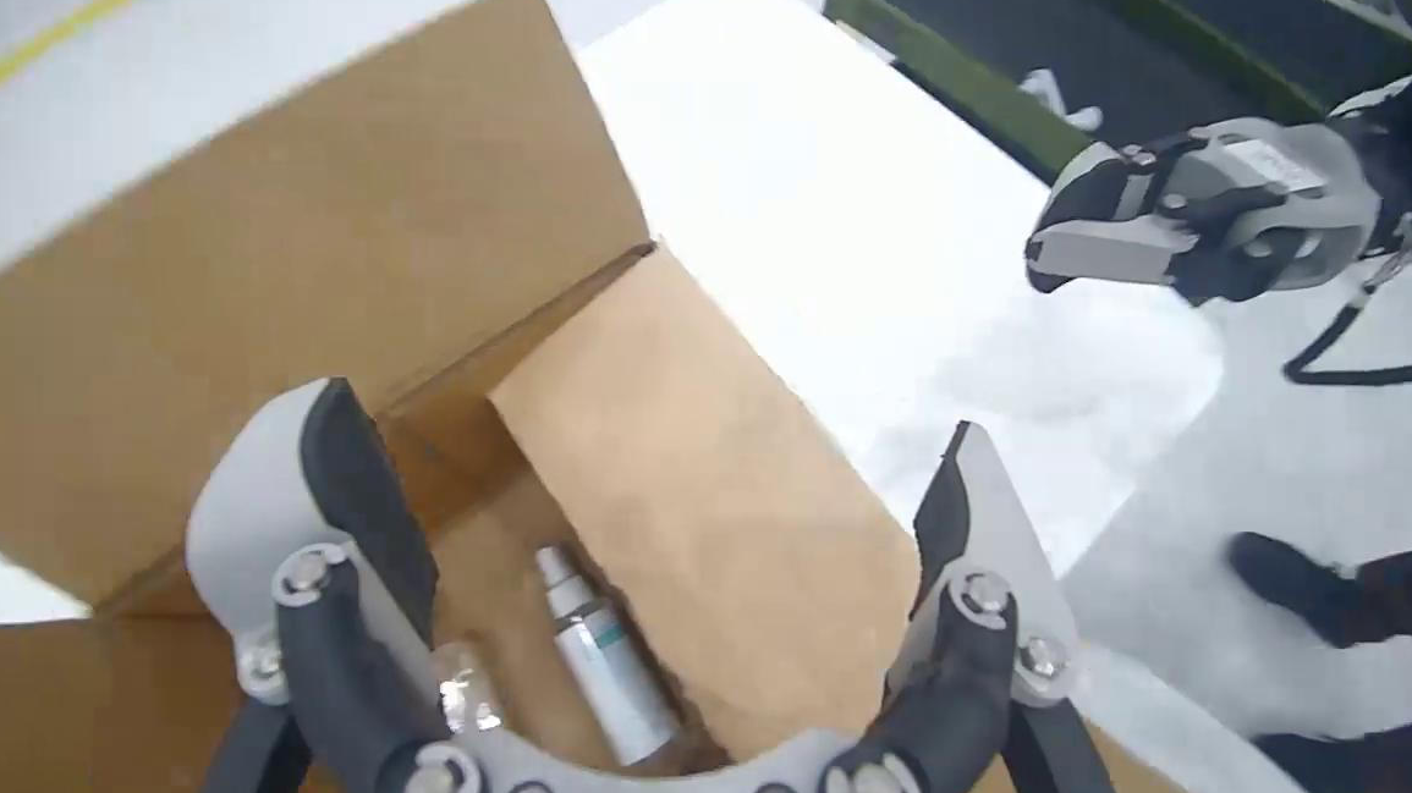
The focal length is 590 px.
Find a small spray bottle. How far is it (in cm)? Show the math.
Position in the image: (599, 645)
Endpoints: (544, 548), (653, 753)
Apparent size = √((653 − 544)² + (753 − 548)²) = 232 px
Physical size ≈ 12.4 cm
Distance from the camera = focal length × physical size / apparent size = 590 × 12.4 / 232 = 31.5 cm
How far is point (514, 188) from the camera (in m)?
0.247
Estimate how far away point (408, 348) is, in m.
0.254
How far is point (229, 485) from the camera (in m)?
0.084
